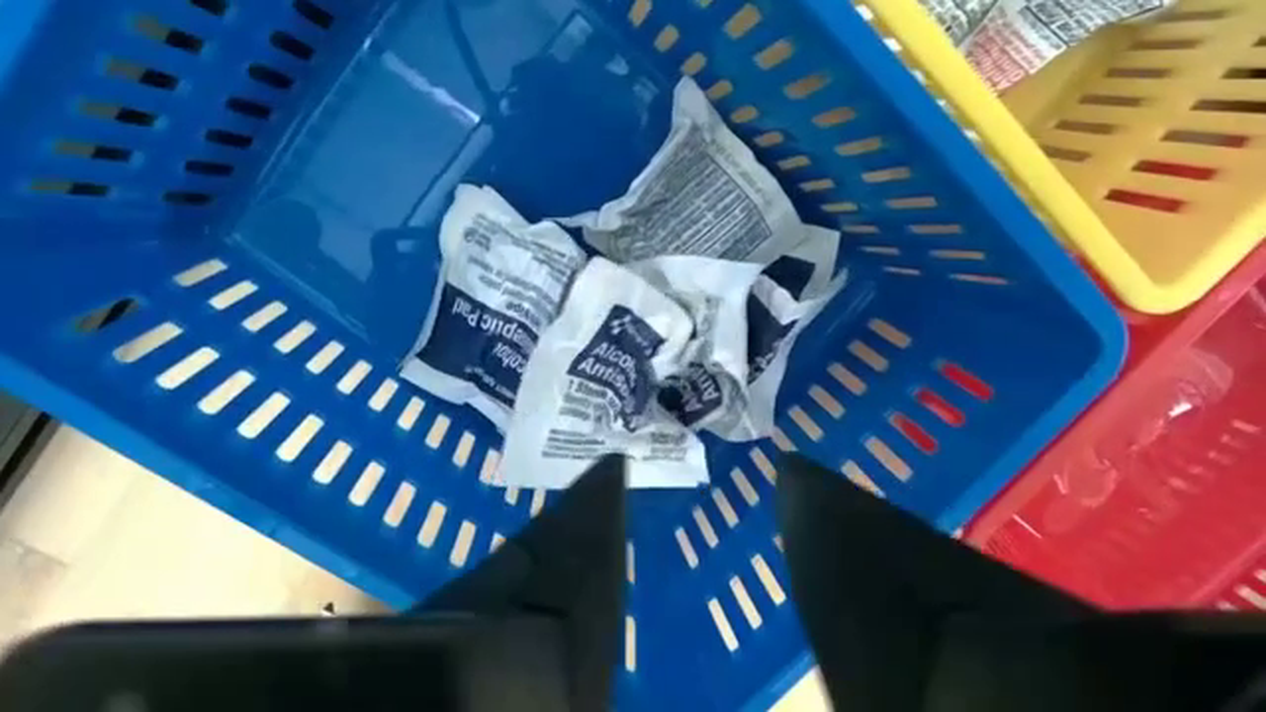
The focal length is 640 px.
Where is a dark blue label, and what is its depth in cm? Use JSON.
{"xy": [481, 343], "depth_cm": 13.7}
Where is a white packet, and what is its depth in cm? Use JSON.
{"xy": [511, 260], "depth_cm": 13.3}
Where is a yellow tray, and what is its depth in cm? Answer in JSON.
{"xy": [1132, 165], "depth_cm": 11.9}
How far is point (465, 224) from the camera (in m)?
0.13
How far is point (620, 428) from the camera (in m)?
0.13
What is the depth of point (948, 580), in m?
0.06
